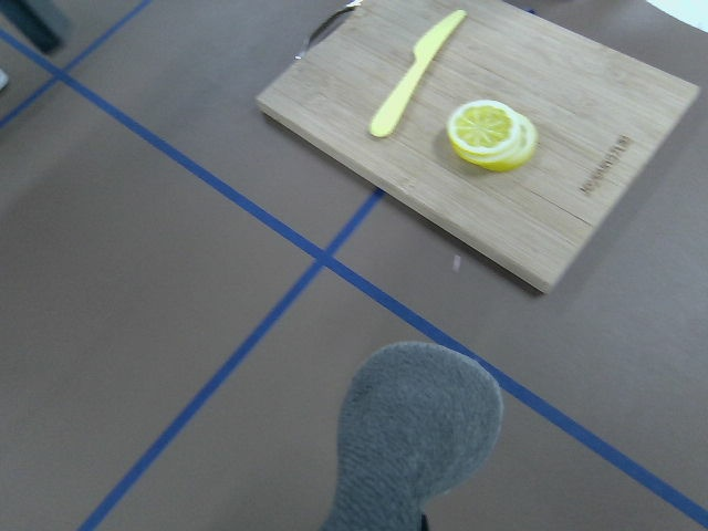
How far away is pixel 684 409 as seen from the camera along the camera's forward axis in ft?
1.166

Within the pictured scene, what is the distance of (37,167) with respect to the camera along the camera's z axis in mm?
521

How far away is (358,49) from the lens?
513 millimetres

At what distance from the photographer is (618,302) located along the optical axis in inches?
15.42

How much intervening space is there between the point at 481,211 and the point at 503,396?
148mm

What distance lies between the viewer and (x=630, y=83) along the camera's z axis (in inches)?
18.02

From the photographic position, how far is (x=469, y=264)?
42.0cm

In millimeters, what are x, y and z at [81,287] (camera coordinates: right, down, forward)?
(-244, 21, 456)

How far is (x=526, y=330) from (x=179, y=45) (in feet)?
1.557

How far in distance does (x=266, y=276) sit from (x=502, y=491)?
0.246 meters

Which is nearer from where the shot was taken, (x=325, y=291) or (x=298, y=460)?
(x=298, y=460)

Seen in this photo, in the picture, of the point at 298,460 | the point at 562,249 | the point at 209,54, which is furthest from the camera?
the point at 209,54

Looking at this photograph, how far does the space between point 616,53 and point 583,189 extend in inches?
6.14

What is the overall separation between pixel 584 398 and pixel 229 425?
0.262 m

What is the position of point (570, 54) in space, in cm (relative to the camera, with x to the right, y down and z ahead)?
(20.2, -19.6, 47.9)

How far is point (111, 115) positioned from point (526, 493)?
52.3cm

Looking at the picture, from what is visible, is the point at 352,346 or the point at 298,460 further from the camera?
the point at 352,346

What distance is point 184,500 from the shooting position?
1.216ft

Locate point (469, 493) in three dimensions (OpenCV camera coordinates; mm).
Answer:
(78, 158, 350)

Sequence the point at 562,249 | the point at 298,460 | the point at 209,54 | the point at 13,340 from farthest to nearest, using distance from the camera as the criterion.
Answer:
1. the point at 209,54
2. the point at 13,340
3. the point at 562,249
4. the point at 298,460

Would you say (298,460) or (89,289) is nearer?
(298,460)

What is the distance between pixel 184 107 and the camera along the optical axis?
53.0 centimetres

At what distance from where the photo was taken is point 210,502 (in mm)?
368
